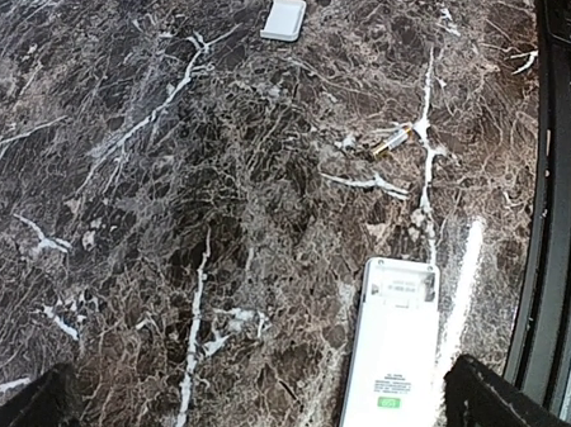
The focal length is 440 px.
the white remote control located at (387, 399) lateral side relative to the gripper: right
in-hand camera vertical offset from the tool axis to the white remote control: down 148 mm
